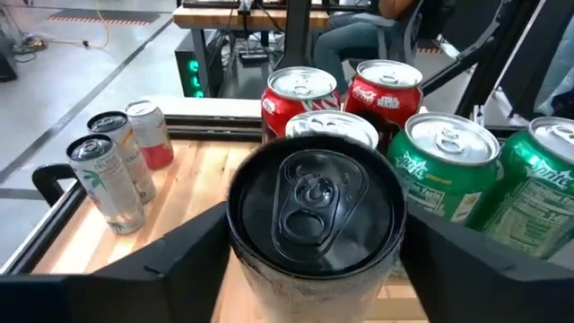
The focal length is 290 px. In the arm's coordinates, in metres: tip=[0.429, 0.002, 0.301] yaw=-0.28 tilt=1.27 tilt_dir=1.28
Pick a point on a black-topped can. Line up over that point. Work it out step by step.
Black-topped can: at (317, 207)
Going straight down, the gripper lands at: (315, 214)
Offset right in the picture ≈ -0.002 m
Offset up in the picture ≈ -0.012 m (measured parallel to the ground, though from here the point appears above the landing spot)
Picture right, in the arm's axes = (cos(yaw), sin(yaw)) = (cos(-0.28), sin(-0.28)) = (0.961, -0.276)
Picture up, in the arm's axes = (-sin(yaw), cos(yaw)) = (0.276, 0.961)
Move = offset right * picture right + offset up * picture up = -0.002 * (0.961, -0.276) + (-0.012) * (0.276, 0.961) = (-0.005, -0.011) m
Target = tip + move = (0.429, 0.002) + (-0.005, -0.011) = (0.424, -0.009) m
Distance to move = sqrt((-0.005)^2 + (-0.011)^2) = 0.012 m
Lined up to begin with (within 0.02 m)? 0.012 < 0.02, so yes
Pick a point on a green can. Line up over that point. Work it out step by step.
Green can: at (445, 149)
Going straight down, the gripper lands at: (315, 214)
Offset right in the picture ≈ 0.082 m
Offset up in the picture ≈ 0.065 m
Picture right, in the arm's axes = (cos(yaw), sin(yaw)) = (cos(-0.28), sin(-0.28)) = (0.961, -0.276)
Picture up, in the arm's axes = (-sin(yaw), cos(yaw)) = (0.276, 0.961)
Move = offset right * picture right + offset up * picture up = 0.082 * (0.961, -0.276) + 0.065 * (0.276, 0.961) = (0.097, 0.040) m
Target = tip + move = (0.429, 0.002) + (0.097, 0.040) = (0.526, 0.042) m
Distance to move = sqrt(0.097^2 + 0.040^2) = 0.105 m
Lined up to begin with (within 0.02 m)? 0.105 >= 0.02, so no
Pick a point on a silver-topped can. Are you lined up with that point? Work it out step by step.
Silver-topped can: at (337, 122)
Going straight down, the gripper lands at: (315, 214)
Offset right in the picture ≈ 0.021 m
Offset up in the picture ≈ 0.084 m
Picture right, in the arm's axes = (cos(yaw), sin(yaw)) = (cos(-0.28), sin(-0.28)) = (0.961, -0.276)
Picture up, in the arm's axes = (-sin(yaw), cos(yaw)) = (0.276, 0.961)
Move = offset right * picture right + offset up * picture up = 0.021 * (0.961, -0.276) + 0.084 * (0.276, 0.961) = (0.043, 0.075) m
Target = tip + move = (0.429, 0.002) + (0.043, 0.075) = (0.472, 0.077) m
Distance to move = sqrt(0.043^2 + 0.075^2) = 0.086 m
Lined up (within 0.02 m)? 0.086 >= 0.02, so no
